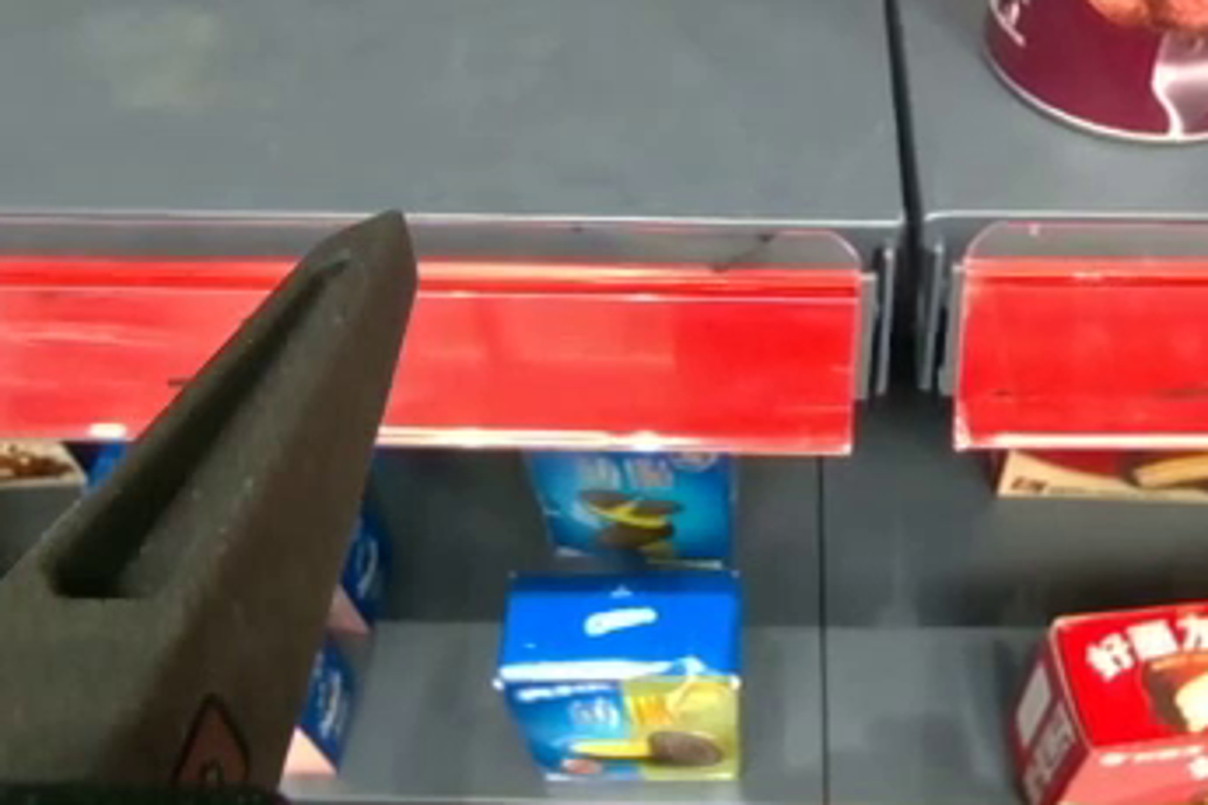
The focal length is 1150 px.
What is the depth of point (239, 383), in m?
0.09
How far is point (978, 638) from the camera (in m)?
0.58
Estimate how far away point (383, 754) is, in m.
0.54
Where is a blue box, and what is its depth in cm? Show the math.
Pixel: (618, 656)
Opposite edges: (498, 675), (737, 675)
Size in the image = 737 - 498 = 239 px
Actual size ~ 9.3 cm
Depth = focal length * actual size / size in the image = 1150 * 9.3 / 239 = 44.7 cm
